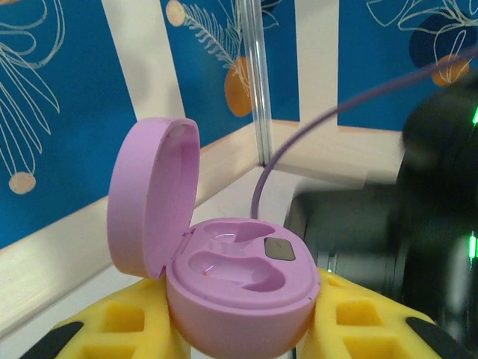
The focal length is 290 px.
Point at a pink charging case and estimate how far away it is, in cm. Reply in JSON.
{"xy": [222, 259], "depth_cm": 8.0}
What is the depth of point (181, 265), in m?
0.07
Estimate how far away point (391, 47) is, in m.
0.62
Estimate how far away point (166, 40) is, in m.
0.62
